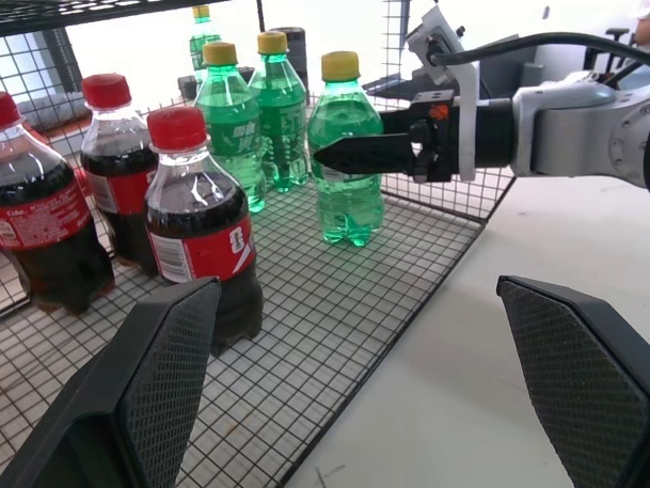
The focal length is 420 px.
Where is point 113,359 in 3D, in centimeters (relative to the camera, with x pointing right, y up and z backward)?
(-3.3, -1.8, -6.5)

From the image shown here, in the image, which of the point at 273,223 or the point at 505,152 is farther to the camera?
the point at 273,223

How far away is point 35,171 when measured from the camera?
255 millimetres

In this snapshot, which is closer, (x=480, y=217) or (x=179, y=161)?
(x=179, y=161)

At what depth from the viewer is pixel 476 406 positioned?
24.5 cm

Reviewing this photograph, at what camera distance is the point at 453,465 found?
8.59 inches

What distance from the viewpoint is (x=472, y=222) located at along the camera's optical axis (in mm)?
405

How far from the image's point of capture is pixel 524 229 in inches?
15.50

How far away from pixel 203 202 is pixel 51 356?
171 millimetres

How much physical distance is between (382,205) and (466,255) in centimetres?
8.4

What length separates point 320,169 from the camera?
0.34m

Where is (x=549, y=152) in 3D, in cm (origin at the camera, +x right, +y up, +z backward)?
(14.6, 6.0, -27.5)

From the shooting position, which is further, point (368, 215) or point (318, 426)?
point (368, 215)

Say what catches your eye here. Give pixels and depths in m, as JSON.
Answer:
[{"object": "green soda bottle", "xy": [347, 207], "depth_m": 0.356}]

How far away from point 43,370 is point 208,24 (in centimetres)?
58.7

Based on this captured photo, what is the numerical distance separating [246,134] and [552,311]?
1.094 ft

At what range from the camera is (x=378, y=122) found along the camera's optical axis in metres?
0.33

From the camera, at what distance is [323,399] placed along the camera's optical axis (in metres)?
0.25
